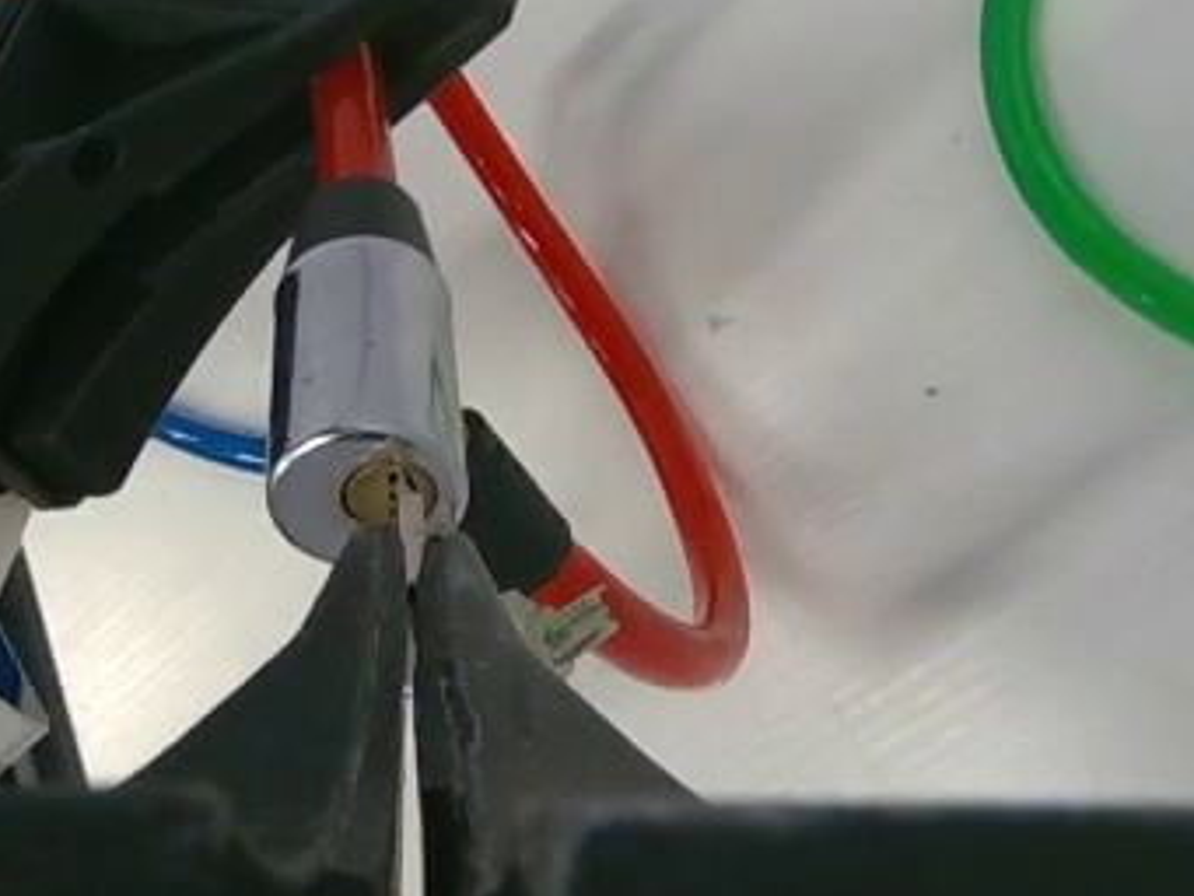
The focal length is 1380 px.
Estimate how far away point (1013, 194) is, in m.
0.33
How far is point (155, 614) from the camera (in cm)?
46.8
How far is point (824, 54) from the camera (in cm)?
36.8
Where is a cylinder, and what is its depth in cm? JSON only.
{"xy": [362, 432], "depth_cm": 15.3}
